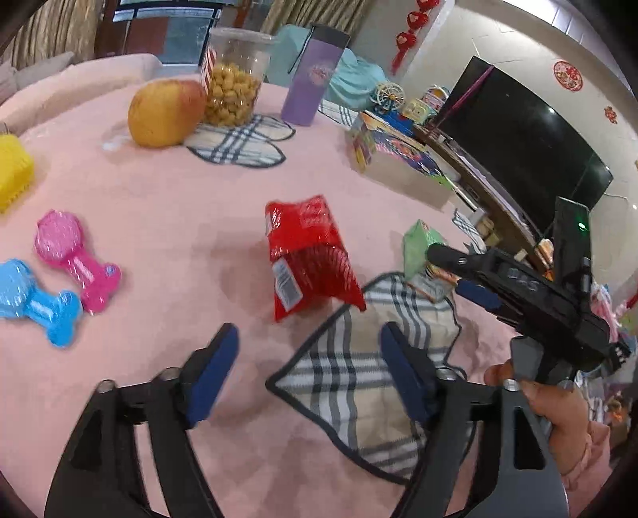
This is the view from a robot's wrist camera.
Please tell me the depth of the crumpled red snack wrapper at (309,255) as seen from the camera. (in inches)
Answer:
From the viewpoint of this photo, the crumpled red snack wrapper at (309,255) is 5.5 inches away.
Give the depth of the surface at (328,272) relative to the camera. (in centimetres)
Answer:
Seen from the camera, the surface at (328,272) lies at a depth of 14.5 centimetres.
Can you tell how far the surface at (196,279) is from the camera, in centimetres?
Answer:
The surface at (196,279) is at a depth of 14.9 centimetres.
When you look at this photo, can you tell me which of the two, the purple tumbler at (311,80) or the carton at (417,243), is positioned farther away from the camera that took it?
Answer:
Measured from the camera, the farther of the purple tumbler at (311,80) and the carton at (417,243) is the purple tumbler.
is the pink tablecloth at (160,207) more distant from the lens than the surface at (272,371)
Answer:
Yes.
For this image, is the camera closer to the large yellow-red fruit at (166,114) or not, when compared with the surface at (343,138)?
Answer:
Yes.
